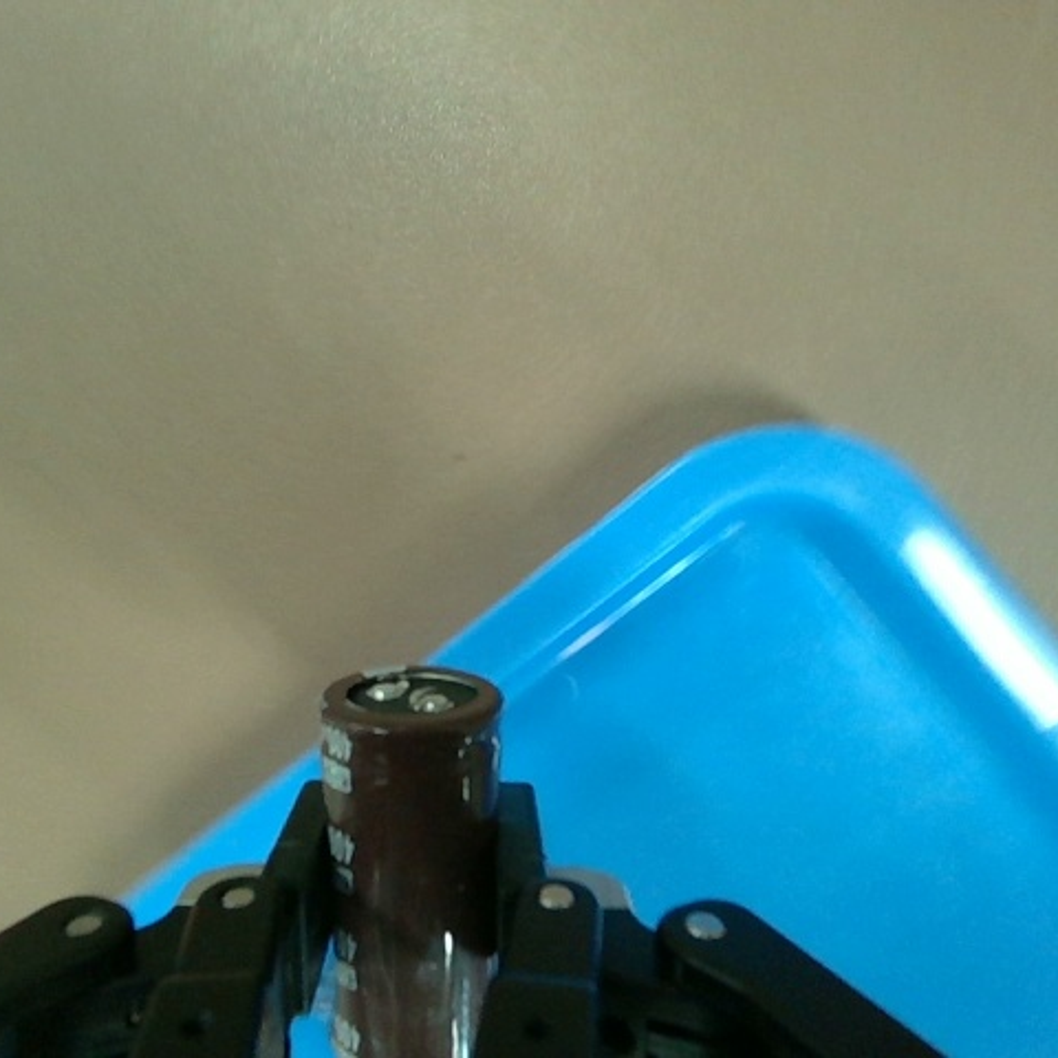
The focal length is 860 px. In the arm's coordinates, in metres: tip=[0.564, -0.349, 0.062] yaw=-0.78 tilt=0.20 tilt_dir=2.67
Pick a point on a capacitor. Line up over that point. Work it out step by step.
Capacitor: at (411, 816)
Spot straight below the gripper: (416, 861)
Error right in the image ≈ 0.008 m
Error up in the image ≈ 0.026 m
Image right, in the arm's axes = (cos(yaw), sin(yaw)) = (cos(-0.78), sin(-0.78)) = (0.711, -0.703)
Image up, in the arm's axes = (-sin(yaw), cos(yaw)) = (0.703, 0.711)
Move = error right · image right + error up · image up = 0.008 · (0.711, -0.703) + 0.026 · (0.703, 0.711) = (0.024, 0.013) m
Target = tip + move = (0.564, -0.349) + (0.024, 0.013) = (0.588, -0.336) m
Length of the move = √(0.024² + 0.013²) = 0.027 m
Already lined up (within 0.02 m)? 0.027 ≥ 0.02, so no
